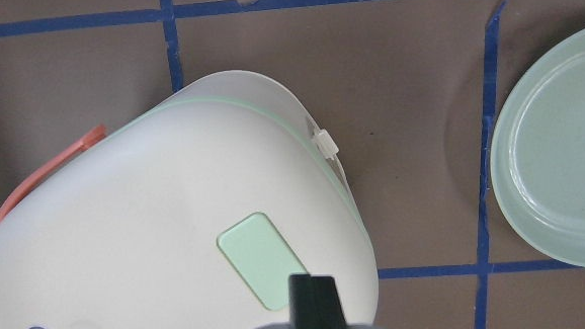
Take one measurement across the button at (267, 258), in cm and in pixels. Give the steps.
Physical span ≈ 2.6 cm
Edge pixels: (242, 278), (287, 244)
Span in pixels = sqrt((287 - 242)^2 + (278 - 244)^2) = 56 px
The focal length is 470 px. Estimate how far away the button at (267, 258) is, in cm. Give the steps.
Depth = focal length * physical span / span in pixels = 470 * 2.6 / 56 = 21.8 cm
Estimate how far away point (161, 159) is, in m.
0.201
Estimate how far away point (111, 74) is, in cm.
37.2
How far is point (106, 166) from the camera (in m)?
0.205
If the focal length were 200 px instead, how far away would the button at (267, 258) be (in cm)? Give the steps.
Depth = focal length * physical span / span in pixels = 200 * 2.6 / 56 = 9.3 cm
